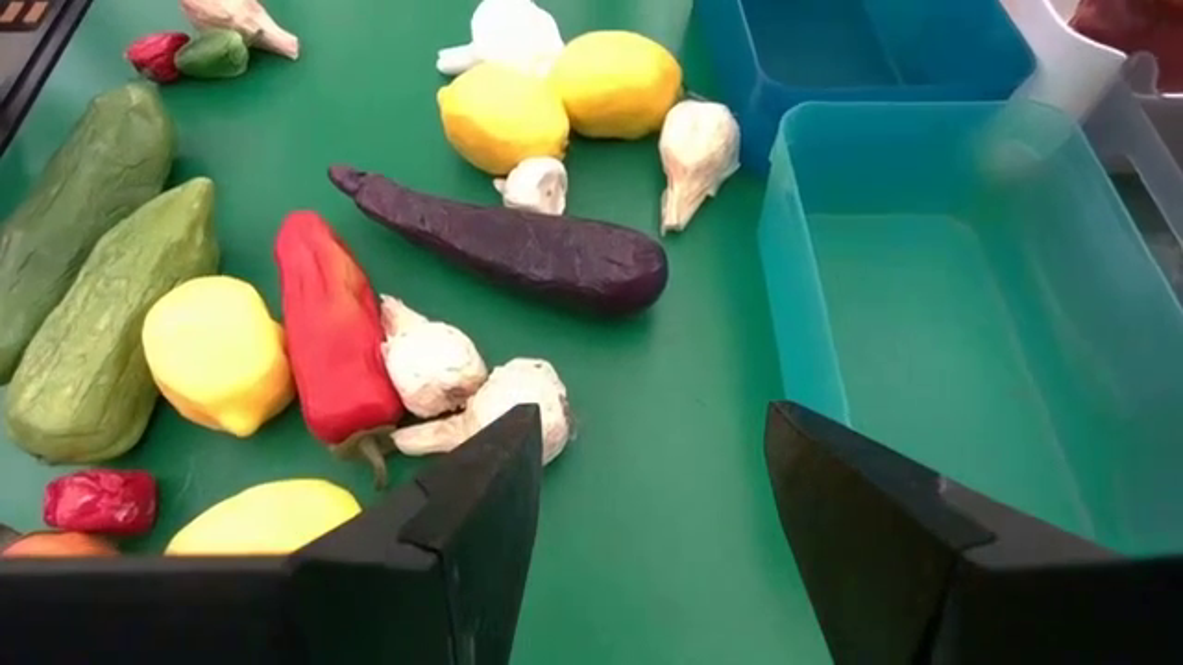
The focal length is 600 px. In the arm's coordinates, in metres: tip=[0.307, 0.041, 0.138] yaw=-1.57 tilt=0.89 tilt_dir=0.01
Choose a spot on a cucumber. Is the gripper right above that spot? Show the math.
Cucumber: pixel (80, 405)
Going straight down, the gripper lands at: (622, 566)
Gap right in the image ~ -0.198 m
Gap up in the image ~ 0.048 m
Image right, in the arm's axes = (cos(yaw), sin(yaw)) = (cos(-1.57), sin(-1.57)) = (0.001, -1.000)
Image up, in the arm's axes = (-sin(yaw), cos(yaw)) = (1.000, 0.001)
Move = gap right * image right + gap up * image up = -0.198 * (0.001, -1.000) + 0.048 * (1.000, 0.001) = (0.048, 0.198) m
New position = tip + move = (0.307, 0.041) + (0.048, 0.198) = (0.355, 0.239) m
Length of the move = sqrt(0.048**2 + 0.198**2) = 0.204 m
Lined up (within 0.02 m)? 0.204 >= 0.02, so no
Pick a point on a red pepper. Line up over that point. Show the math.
Red pepper: pixel (352, 405)
Going straight down, the gripper lands at: (622, 566)
Gap right in the image ~ -0.101 m
Gap up in the image ~ 0.051 m
Image right, in the arm's axes = (cos(yaw), sin(yaw)) = (cos(-1.57), sin(-1.57)) = (0.001, -1.000)
Image up, in the arm's axes = (-sin(yaw), cos(yaw)) = (1.000, 0.001)
Move = gap right * image right + gap up * image up = -0.101 * (0.001, -1.000) + 0.051 * (1.000, 0.001) = (0.051, 0.101) m
New position = tip + move = (0.307, 0.041) + (0.051, 0.101) = (0.358, 0.142) m
Length of the move = sqrt(0.051**2 + 0.101**2) = 0.113 m
Lined up before the move (within 0.02 m)? 0.113 >= 0.02, so no
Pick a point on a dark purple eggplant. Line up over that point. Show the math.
Dark purple eggplant: pixel (588, 265)
Going straight down, the gripper lands at: (622, 566)
Gap right in the image ~ -0.012 m
Gap up in the image ~ 0.114 m
Image right, in the arm's axes = (cos(yaw), sin(yaw)) = (cos(-1.57), sin(-1.57)) = (0.001, -1.000)
Image up, in the arm's axes = (-sin(yaw), cos(yaw)) = (1.000, 0.001)
Move = gap right * image right + gap up * image up = -0.012 * (0.001, -1.000) + 0.114 * (1.000, 0.001) = (0.114, 0.012) m
New position = tip + move = (0.307, 0.041) + (0.114, 0.012) = (0.421, 0.053) m
Length of the move = sqrt(0.114**2 + 0.012**2) = 0.115 m
Lined up before the move (within 0.02 m)? 0.115 >= 0.02, so no
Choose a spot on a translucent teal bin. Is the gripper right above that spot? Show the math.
Translucent teal bin: pixel (980, 316)
Going straight down, the gripper lands at: (622, 566)
Gap right in the image ~ 0.169 m
Gap up in the image ~ 0.109 m
Image right, in the arm's axes = (cos(yaw), sin(yaw)) = (cos(-1.57), sin(-1.57)) = (0.001, -1.000)
Image up, in the arm's axes = (-sin(yaw), cos(yaw)) = (1.000, 0.001)
Move = gap right * image right + gap up * image up = 0.169 * (0.001, -1.000) + 0.109 * (1.000, 0.001) = (0.109, -0.169) m
New position = tip + move = (0.307, 0.041) + (0.109, -0.169) = (0.416, -0.128) m
Length of the move = sqrt(0.109**2 + (-0.169)**2) = 0.201 m
Lined up (within 0.02 m)? 0.201 >= 0.02, so no
